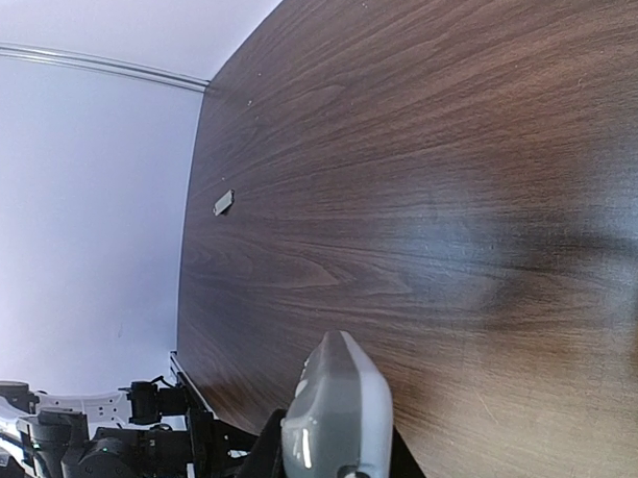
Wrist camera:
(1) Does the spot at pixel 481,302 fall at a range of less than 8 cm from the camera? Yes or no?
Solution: no
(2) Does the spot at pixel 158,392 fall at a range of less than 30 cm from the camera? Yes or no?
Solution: no
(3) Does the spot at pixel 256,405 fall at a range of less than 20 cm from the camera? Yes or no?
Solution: no
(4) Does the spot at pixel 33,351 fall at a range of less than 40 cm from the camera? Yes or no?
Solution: no
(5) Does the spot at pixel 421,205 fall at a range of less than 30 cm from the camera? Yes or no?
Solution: yes
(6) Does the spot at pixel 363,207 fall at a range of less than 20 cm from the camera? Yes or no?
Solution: no
